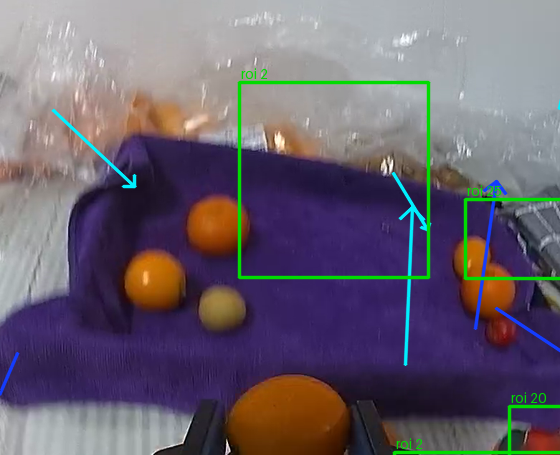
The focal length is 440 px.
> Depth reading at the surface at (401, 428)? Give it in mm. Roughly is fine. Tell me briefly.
220mm from the camera.
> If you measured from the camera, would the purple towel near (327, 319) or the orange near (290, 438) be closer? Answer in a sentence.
The orange is closer to the camera.
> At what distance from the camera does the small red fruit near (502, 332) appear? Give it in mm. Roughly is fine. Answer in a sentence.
It's roughly 280mm from the lens.
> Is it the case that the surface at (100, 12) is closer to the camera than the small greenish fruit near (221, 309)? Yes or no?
no
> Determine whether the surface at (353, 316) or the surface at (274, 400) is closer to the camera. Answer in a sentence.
The surface at (274, 400) sits closer.
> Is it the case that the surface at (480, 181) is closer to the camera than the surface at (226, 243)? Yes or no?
no
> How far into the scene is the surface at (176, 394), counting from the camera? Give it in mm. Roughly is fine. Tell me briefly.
Roughly 192mm from the viewpoint.
